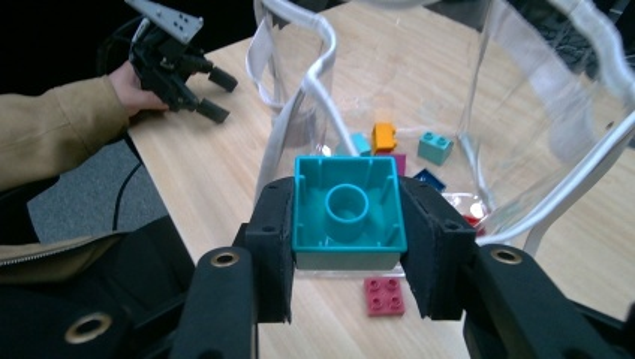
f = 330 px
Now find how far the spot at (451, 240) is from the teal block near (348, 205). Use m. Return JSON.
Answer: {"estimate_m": 0.04}
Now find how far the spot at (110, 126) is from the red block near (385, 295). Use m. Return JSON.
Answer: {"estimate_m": 0.39}
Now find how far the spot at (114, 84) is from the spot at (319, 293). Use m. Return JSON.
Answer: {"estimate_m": 0.37}
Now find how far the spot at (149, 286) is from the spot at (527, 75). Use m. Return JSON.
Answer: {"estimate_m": 0.44}
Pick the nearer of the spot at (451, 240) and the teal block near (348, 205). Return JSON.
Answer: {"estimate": "spot at (451, 240)"}
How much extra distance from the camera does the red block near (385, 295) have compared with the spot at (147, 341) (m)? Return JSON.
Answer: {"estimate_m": 0.22}
